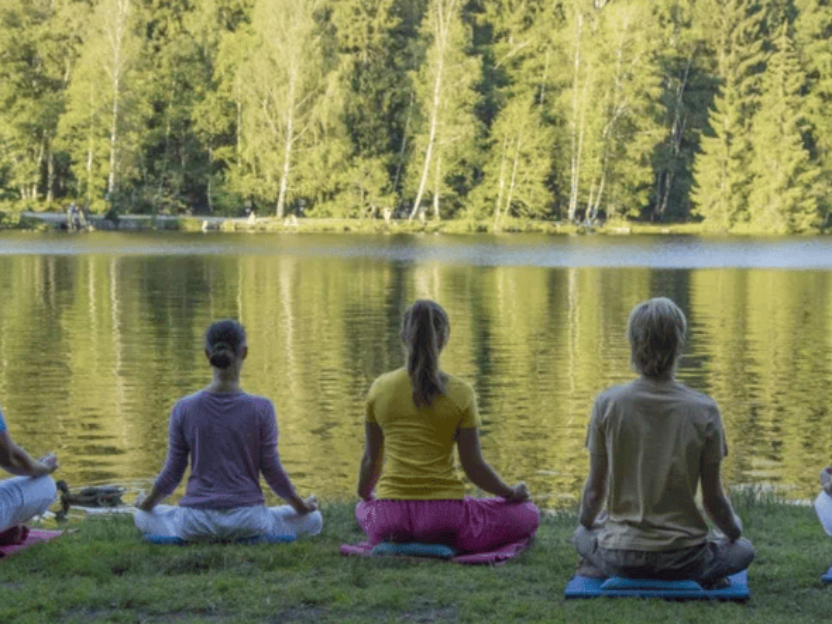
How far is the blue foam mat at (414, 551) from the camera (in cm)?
636.3
